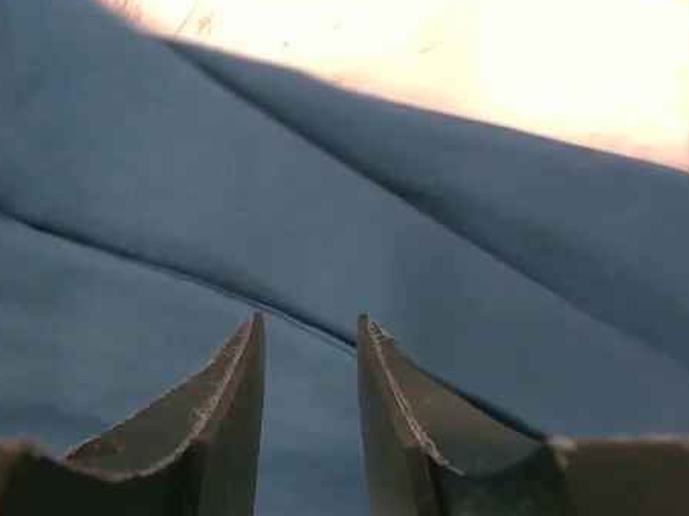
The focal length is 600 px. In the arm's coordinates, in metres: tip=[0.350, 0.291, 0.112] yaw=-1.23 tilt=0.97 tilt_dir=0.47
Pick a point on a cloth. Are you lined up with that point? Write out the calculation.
Cloth: pixel (74, 194)
Going straight down, the gripper lands at: (358, 322)
Error right in the image ≈ -0.130 m
Error up in the image ≈ 0.059 m
Image right, in the arm's axes = (cos(yaw), sin(yaw)) = (cos(-1.23), sin(-1.23)) = (0.334, -0.942)
Image up, in the arm's axes = (-sin(yaw), cos(yaw)) = (0.942, 0.334)
Move = error right × image right + error up × image up = -0.130 × (0.334, -0.942) + 0.059 × (0.942, 0.334) = (0.012, 0.142) m
Target = tip + move = (0.350, 0.291) + (0.012, 0.142) = (0.362, 0.433) m
Distance to move = √(0.012² + 0.142²) = 0.143 m
Lined up (within 0.02 m)? 0.143 ≥ 0.02, so no
